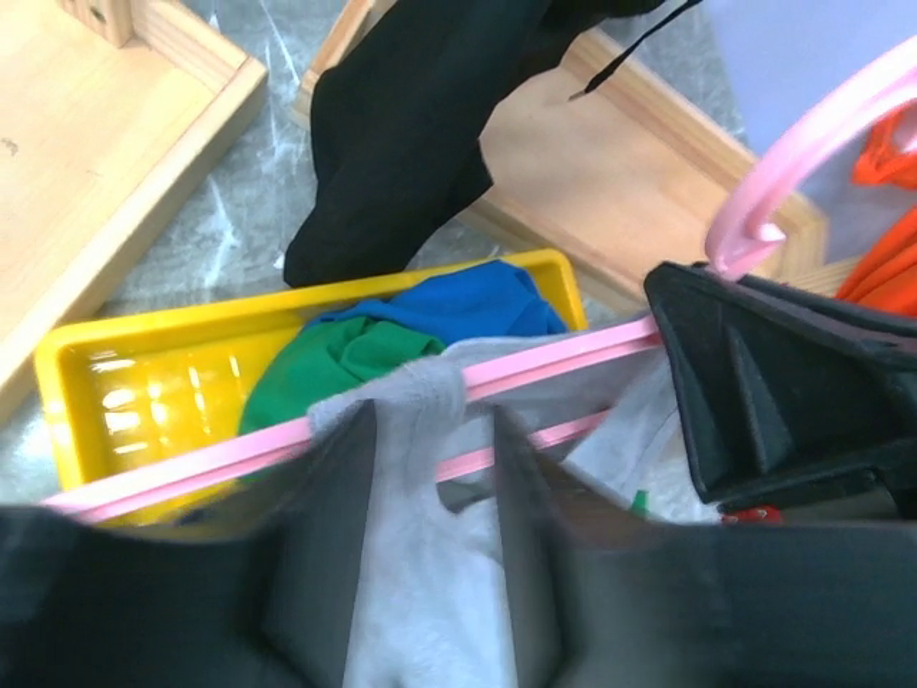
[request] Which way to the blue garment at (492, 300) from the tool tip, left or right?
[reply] right
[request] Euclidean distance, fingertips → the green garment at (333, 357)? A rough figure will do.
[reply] 23 centimeters
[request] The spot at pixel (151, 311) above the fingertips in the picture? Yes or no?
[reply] yes
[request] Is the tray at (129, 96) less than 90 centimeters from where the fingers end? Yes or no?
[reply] yes
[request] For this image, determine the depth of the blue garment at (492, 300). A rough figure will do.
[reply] 39 centimeters
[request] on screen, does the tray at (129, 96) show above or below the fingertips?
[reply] above
